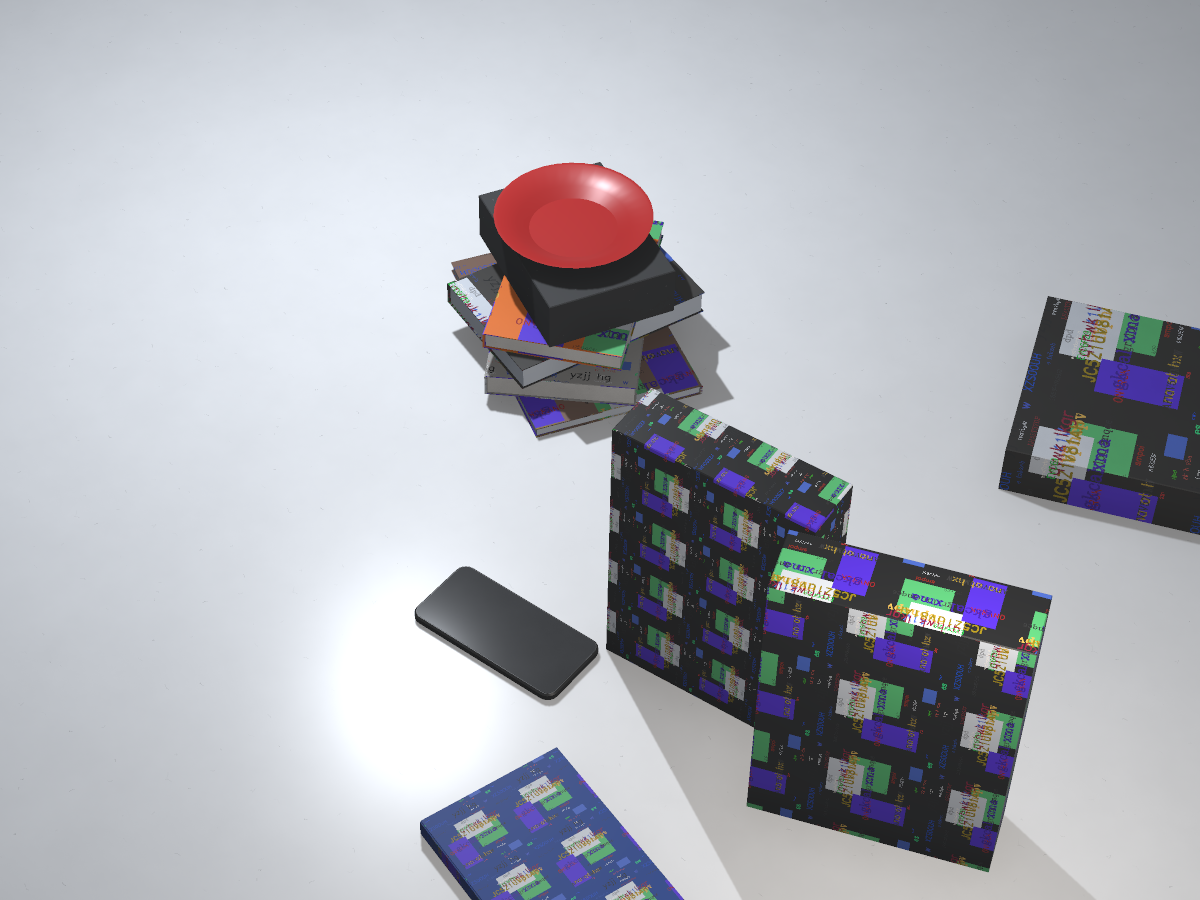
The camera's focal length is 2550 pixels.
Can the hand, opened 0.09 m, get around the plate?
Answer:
No
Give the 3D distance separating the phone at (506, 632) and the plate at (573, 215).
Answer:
Around 0.41 m
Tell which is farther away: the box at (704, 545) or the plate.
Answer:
The plate
